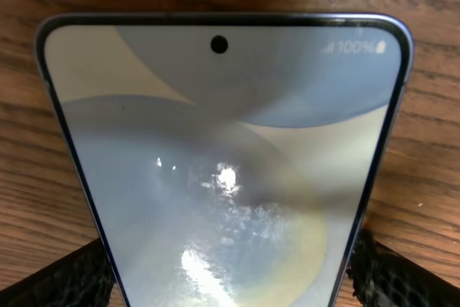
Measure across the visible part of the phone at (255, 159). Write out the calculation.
True size ~ 8.2 cm
Endpoints: (73, 160), (379, 159)
Size in pixels = sqrt((379 - 73)**2 + (160 - 159)**2) = 306 px
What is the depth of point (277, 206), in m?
0.079
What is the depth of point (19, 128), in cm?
7.3
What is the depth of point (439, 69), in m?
0.064
